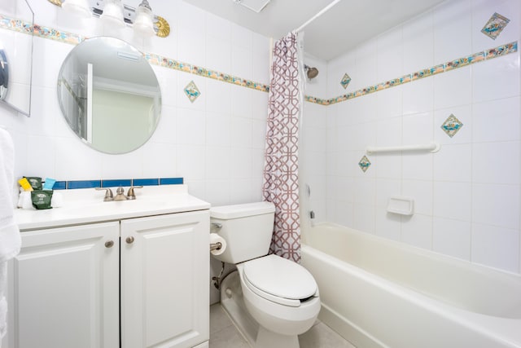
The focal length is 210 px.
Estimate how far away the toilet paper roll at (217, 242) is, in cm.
119.5
